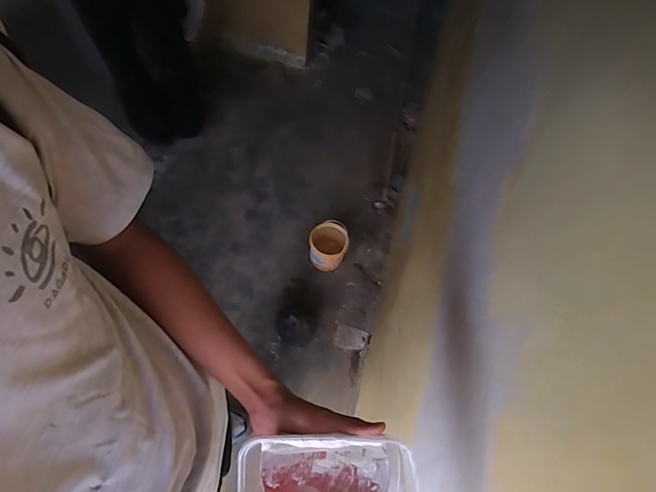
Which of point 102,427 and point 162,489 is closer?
point 102,427

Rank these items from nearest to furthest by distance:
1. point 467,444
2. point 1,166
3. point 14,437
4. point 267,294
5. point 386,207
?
point 1,166
point 14,437
point 467,444
point 267,294
point 386,207

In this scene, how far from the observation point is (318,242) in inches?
58.62

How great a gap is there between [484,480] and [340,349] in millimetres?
1042

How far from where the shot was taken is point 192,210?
1562 millimetres

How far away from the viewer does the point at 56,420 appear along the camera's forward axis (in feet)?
0.844

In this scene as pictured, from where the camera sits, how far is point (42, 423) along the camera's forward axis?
24.6cm

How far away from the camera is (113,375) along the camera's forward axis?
1.003 feet

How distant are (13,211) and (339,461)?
1.091 ft

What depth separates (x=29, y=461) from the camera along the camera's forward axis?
23.9 cm

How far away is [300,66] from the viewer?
201.4 cm

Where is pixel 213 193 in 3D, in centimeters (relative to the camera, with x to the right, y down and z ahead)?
(-48.3, -22.0, 160.4)

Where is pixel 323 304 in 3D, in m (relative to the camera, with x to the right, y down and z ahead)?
(-0.017, 0.233, 1.524)

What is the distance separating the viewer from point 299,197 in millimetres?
1721

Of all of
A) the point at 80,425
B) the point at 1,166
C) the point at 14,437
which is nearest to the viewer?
the point at 1,166

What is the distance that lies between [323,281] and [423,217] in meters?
0.504

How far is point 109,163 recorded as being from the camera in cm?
33.0

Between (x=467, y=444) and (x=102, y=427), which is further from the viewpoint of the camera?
(x=467, y=444)

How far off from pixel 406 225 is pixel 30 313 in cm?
151.3

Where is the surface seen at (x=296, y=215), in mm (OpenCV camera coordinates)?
(-139, -135, 1700)

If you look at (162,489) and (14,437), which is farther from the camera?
(162,489)

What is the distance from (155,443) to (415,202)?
4.890 feet

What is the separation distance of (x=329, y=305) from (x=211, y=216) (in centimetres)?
60.5
